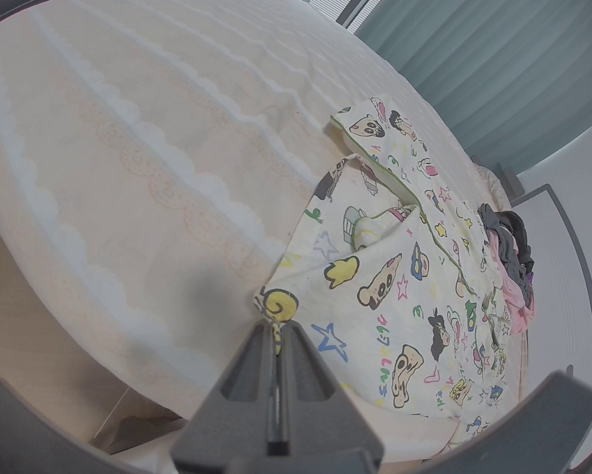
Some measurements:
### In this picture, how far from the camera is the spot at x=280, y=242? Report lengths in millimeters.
Its depth is about 123 mm.

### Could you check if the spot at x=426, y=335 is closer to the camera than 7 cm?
Nope

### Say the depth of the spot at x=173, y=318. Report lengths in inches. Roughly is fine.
Roughly 3 in.

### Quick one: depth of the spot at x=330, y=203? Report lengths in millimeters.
Its depth is about 161 mm.

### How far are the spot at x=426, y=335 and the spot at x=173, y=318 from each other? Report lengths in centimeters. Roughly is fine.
About 21 cm.

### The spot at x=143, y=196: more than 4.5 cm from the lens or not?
Yep

